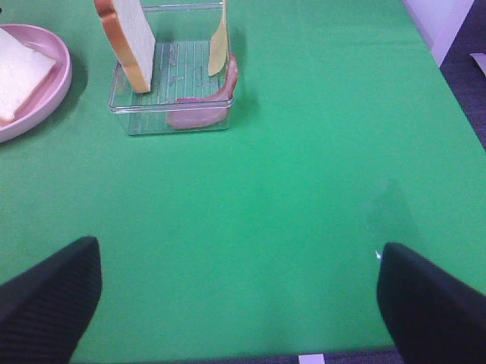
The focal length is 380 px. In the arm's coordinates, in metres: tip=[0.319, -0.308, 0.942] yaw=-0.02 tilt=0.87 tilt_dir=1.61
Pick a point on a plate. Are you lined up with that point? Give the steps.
Plate: at (51, 91)
Spot straight below the gripper: (255, 335)
Offset right in the image ≈ -0.248 m
Offset up in the image ≈ 0.283 m
Image right, in the arm's axes = (cos(yaw), sin(yaw)) = (cos(-0.02), sin(-0.02)) = (1.000, -0.020)
Image up, in the arm's axes = (-sin(yaw), cos(yaw)) = (0.020, 1.000)
Move = offset right × image right + offset up × image up = -0.248 × (1.000, -0.020) + 0.283 × (0.020, 1.000) = (-0.242, 0.288) m
Goal = tip + move = (0.319, -0.308) + (-0.242, 0.288) = (0.077, -0.020) m
Length of the move = √((-0.242)² + 0.288²) = 0.376 m
Lined up (within 0.02 m)? 0.376 ≥ 0.02, so no
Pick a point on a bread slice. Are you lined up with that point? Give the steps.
Bread slice: at (127, 28)
Spot straight below the gripper: (255, 335)
Offset right in the image ≈ -0.133 m
Offset up in the image ≈ 0.304 m
Image right, in the arm's axes = (cos(yaw), sin(yaw)) = (cos(-0.02), sin(-0.02)) = (1.000, -0.020)
Image up, in the arm's axes = (-sin(yaw), cos(yaw)) = (0.020, 1.000)
Move = offset right × image right + offset up × image up = -0.133 × (1.000, -0.020) + 0.304 × (0.020, 1.000) = (-0.127, 0.307) m
Goal = tip + move = (0.319, -0.308) + (-0.127, 0.307) = (0.192, -0.001) m
Length of the move = √((-0.127)² + 0.307²) = 0.332 m
Lined up (within 0.02 m)? 0.332 ≥ 0.02, so no
